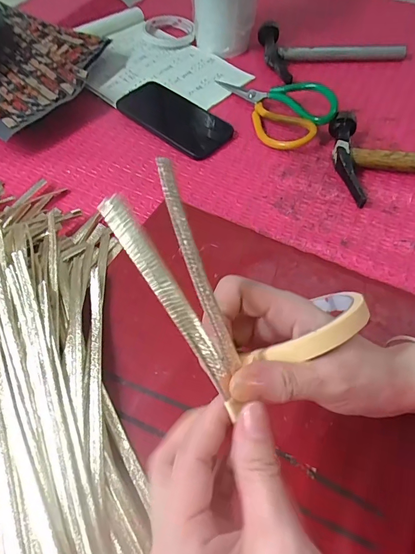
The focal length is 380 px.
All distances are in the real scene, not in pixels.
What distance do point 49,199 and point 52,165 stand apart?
0.205 ft

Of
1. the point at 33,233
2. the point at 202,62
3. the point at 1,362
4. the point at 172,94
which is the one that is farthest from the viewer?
the point at 202,62

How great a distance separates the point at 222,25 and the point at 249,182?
0.283m

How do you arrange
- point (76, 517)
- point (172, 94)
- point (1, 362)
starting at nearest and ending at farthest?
point (76, 517) → point (1, 362) → point (172, 94)

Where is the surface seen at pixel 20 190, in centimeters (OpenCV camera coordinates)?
(-22.7, -10.5, 46.0)

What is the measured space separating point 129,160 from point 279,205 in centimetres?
20.0

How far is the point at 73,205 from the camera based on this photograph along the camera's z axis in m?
0.443

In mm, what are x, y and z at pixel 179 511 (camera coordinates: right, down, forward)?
(-10, 83, 134)

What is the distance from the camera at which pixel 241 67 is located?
59.6 cm

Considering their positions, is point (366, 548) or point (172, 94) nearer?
point (366, 548)

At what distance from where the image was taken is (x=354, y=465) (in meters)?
0.267

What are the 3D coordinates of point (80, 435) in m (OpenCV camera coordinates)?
(-0.088, 0.109, 0.262)

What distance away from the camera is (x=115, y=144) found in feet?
1.652

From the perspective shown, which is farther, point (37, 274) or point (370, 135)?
point (370, 135)

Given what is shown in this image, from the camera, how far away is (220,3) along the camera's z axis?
544 mm

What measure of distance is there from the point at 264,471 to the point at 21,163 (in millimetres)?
476

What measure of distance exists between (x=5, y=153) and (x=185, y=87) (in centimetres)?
26.9

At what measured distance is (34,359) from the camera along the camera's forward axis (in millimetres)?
288

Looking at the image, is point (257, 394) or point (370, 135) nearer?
point (257, 394)

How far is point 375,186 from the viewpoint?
17.60 inches

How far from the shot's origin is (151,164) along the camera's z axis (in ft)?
1.557

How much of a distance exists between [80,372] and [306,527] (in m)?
0.191

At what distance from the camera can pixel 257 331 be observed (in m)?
0.200
